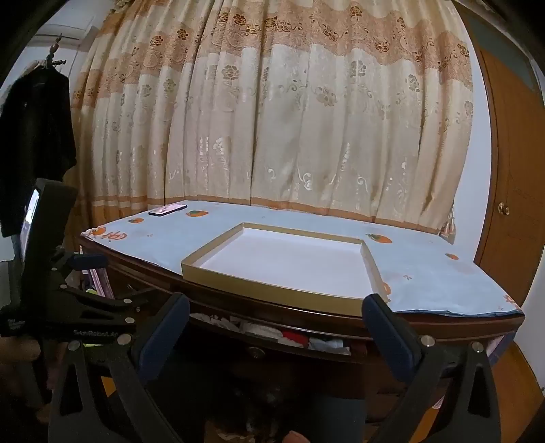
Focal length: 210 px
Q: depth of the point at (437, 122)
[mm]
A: Around 532 millimeters.
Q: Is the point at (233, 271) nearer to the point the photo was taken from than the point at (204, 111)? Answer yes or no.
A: Yes.
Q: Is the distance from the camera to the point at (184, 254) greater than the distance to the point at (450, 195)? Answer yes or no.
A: No.
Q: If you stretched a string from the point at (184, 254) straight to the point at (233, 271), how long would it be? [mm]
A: Around 121 millimeters.
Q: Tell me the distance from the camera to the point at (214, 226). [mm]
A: Around 578 millimeters.
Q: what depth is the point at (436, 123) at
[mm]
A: Around 535 millimeters.
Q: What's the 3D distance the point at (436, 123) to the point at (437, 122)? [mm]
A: Around 9 millimeters.
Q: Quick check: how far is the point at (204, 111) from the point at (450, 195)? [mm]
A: Around 1087 millimeters.
